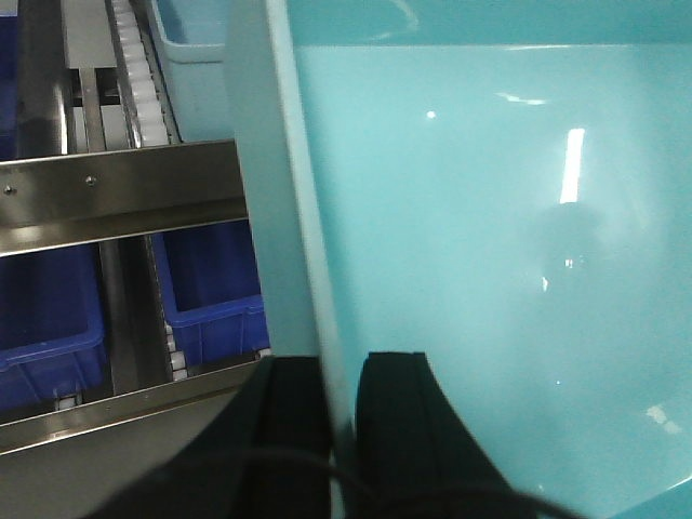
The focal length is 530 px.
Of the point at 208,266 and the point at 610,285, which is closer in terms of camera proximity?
the point at 610,285

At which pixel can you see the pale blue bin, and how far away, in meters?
(487, 271), 0.238 meters

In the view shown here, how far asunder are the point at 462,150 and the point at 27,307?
0.803 m

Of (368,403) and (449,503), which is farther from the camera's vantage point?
(368,403)

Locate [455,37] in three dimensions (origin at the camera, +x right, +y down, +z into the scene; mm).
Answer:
(51, -82, 222)

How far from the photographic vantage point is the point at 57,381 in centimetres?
80.1

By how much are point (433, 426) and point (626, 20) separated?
23.5 centimetres

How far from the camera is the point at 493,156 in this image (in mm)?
247

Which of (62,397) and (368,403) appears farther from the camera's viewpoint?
(62,397)

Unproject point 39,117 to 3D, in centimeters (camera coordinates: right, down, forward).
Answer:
(-24.0, -9.8, 44.4)

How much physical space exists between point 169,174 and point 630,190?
1.141ft

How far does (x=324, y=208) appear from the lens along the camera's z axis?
207 millimetres

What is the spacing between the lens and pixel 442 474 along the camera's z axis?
7.2 centimetres

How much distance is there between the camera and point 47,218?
1.457ft

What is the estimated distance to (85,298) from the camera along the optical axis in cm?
78.0

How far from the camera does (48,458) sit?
3.424 ft

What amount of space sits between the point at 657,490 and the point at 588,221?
0.398 ft

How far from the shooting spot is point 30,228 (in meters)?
0.443
